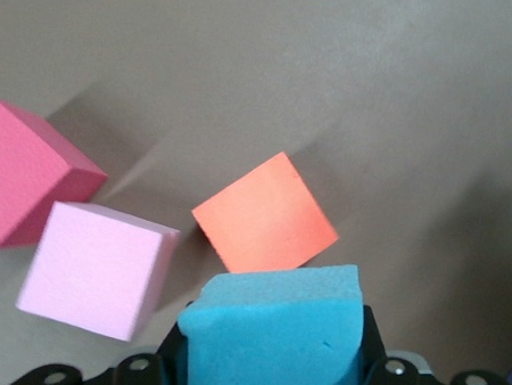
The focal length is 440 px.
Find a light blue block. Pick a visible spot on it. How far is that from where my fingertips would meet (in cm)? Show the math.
Where the fingertips would meet: at (278, 340), depth: about 16.4 cm
Light blue block: at (271, 350), depth: about 12.4 cm
Forward = object depth - fingertip depth = 12.4 - 16.4 = -4.0 cm
Right of the fingertips: about 0.1 cm
Down from the fingertips: about -1.2 cm
Distance = sqrt(forward^2 + right^2 + down^2) = sqrt((-4.0)^2 + 0.1^2 + (-1.2)^2) = 4.2 cm
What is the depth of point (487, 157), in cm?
32.5
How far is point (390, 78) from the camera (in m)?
0.323
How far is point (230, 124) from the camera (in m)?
0.309
